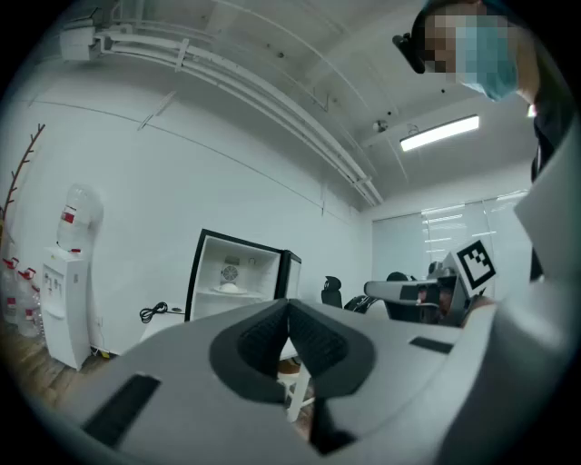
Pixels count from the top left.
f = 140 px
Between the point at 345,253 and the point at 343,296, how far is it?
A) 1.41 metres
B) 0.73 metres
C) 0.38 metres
B)
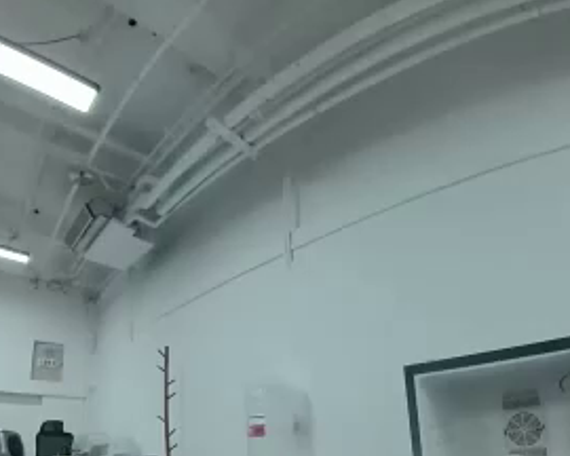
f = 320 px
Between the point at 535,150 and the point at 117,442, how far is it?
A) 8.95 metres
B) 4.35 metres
B)
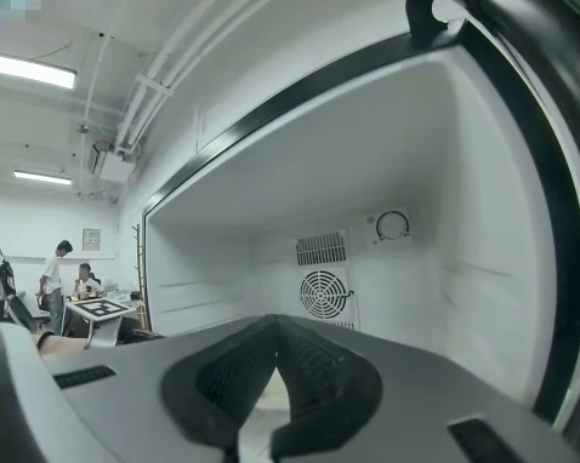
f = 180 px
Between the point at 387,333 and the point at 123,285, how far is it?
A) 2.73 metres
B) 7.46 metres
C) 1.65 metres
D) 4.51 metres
D)
